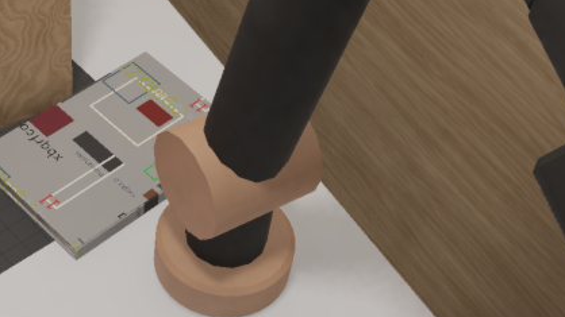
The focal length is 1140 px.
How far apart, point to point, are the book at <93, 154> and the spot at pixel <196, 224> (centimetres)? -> 16.4
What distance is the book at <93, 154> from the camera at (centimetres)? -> 85.5
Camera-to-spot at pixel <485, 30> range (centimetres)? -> 100.9
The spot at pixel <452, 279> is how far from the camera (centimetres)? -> 119.4
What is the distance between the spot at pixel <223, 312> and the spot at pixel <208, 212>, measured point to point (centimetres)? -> 10.7
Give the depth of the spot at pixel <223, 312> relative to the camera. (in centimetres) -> 78.0
